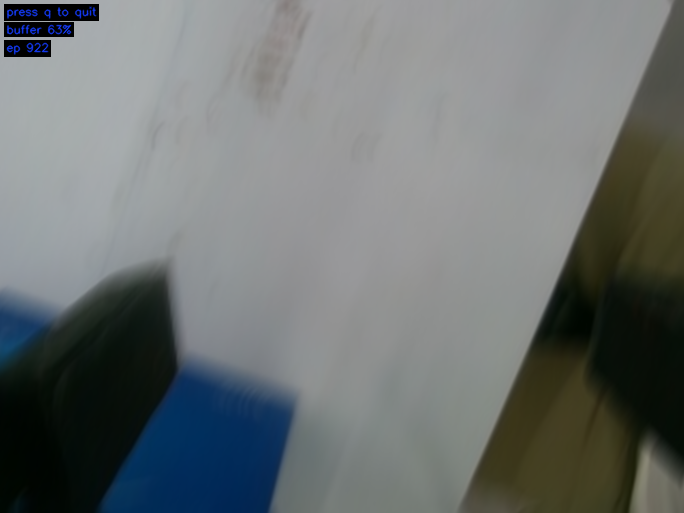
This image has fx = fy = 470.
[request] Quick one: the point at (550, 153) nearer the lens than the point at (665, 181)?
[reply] Yes.
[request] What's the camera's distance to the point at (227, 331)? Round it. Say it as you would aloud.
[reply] Thirty-two centimetres.
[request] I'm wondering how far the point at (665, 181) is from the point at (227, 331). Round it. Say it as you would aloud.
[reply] Forty-one centimetres.
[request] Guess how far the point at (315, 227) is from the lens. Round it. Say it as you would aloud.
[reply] Thirty-two centimetres.
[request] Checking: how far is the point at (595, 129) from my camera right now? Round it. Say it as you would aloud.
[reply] Thirty-two centimetres.
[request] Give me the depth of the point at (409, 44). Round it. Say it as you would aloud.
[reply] Thirty-one centimetres.
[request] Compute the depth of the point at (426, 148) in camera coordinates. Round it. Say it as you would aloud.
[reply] Thirty-two centimetres.
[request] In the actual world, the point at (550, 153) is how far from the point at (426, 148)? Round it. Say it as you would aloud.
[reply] Nine centimetres.
